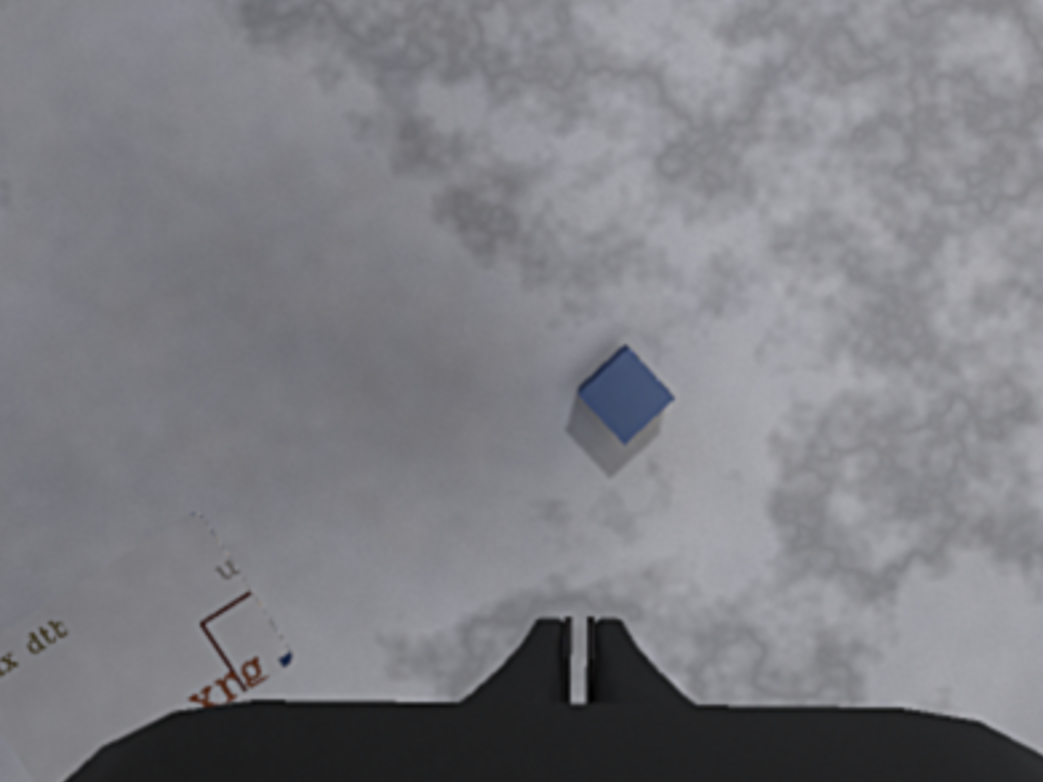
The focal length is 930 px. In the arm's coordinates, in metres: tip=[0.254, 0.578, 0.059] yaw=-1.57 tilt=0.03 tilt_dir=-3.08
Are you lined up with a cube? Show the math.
Cube: at (625, 393)
Going straight down, the gripper lands at: (580, 467)
Offset right in the image ≈ 0.012 m
Offset up in the image ≈ 0.024 m
Image right, in the arm's axes = (cos(yaw), sin(yaw)) = (cos(-1.57), sin(-1.57)) = (0.001, -1.000)
Image up, in the arm's axes = (-sin(yaw), cos(yaw)) = (1.000, 0.001)
Move = offset right × image right + offset up × image up = 0.012 × (0.001, -1.000) + 0.024 × (1.000, 0.001) = (0.024, -0.012) m
New position = tip + move = (0.254, 0.578) + (0.024, -0.012) = (0.278, 0.566) m
Distance to move = √(0.024² + (-0.012)²) = 0.027 m
Lined up (within 0.02 m)? 0.027 ≥ 0.02, so no
